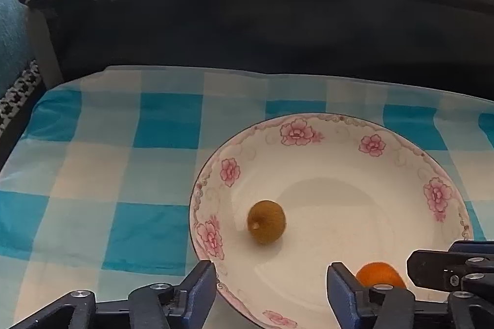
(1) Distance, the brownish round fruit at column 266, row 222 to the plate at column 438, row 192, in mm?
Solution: 129
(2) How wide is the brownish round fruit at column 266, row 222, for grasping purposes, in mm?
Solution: 25
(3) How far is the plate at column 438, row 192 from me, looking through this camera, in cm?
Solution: 25.0
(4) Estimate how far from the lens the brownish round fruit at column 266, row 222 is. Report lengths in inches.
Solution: 9.0
